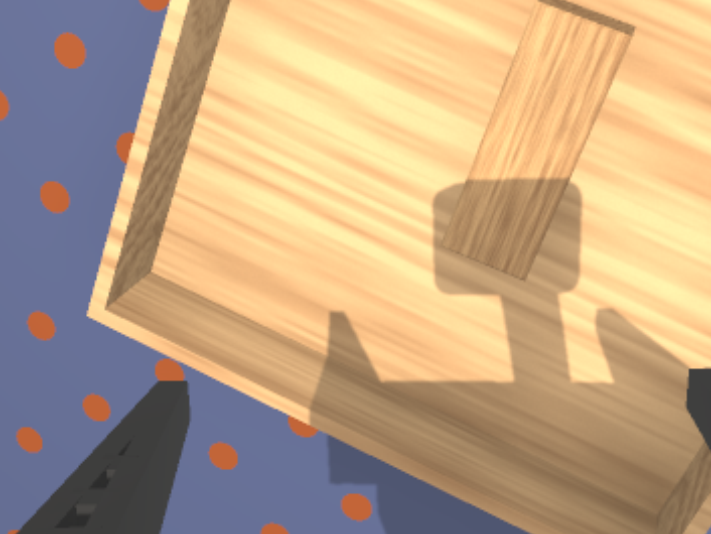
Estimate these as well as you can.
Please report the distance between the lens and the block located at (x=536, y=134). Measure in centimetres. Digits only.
28.9
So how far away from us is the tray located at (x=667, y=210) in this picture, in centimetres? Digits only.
30.3
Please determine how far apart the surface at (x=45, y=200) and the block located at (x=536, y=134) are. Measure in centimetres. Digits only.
17.2
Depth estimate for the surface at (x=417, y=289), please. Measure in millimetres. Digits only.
334
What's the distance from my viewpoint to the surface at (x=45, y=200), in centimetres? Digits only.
36.4
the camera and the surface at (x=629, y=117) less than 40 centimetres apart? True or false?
true
